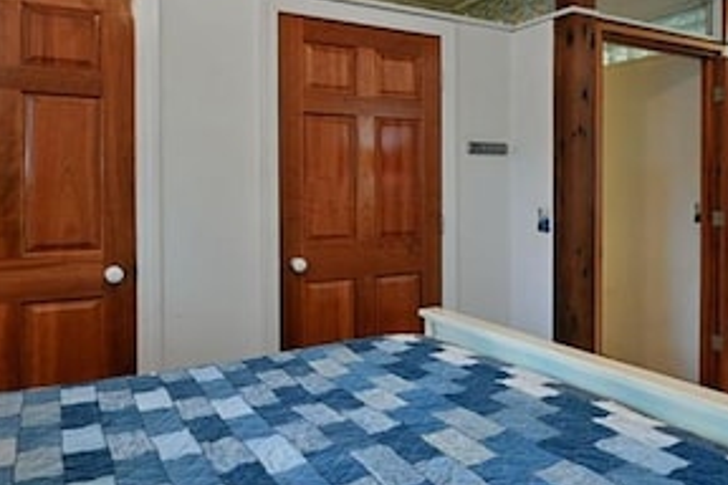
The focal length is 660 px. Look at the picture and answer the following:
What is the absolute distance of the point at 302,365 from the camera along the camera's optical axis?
7.01 feet

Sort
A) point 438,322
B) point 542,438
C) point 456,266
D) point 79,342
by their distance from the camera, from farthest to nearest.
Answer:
1. point 456,266
2. point 79,342
3. point 438,322
4. point 542,438

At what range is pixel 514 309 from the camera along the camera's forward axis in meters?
3.64

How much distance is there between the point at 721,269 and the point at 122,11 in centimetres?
329

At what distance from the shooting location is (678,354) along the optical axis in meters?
3.82

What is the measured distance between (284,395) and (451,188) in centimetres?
191

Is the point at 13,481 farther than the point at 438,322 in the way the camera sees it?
No

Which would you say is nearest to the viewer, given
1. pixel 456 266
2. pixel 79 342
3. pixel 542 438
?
pixel 542 438

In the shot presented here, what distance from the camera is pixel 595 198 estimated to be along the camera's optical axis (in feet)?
10.2

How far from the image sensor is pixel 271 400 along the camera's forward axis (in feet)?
5.92

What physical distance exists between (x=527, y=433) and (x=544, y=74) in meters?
2.38

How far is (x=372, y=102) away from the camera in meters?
3.33

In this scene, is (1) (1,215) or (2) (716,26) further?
(2) (716,26)

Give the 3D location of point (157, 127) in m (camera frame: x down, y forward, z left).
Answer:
(-0.49, 3.01, 0.80)

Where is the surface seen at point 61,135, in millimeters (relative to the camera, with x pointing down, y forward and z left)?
(-436, 2924, 1116)

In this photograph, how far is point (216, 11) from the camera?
10.0ft

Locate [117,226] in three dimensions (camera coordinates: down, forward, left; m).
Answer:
(-0.08, 3.00, 0.93)

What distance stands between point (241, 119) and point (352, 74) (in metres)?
0.57

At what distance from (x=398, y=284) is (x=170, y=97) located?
134cm

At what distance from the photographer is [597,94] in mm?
3083

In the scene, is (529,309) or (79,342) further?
(529,309)

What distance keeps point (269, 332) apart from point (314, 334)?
0.71ft

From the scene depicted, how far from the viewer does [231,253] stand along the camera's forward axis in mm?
3159
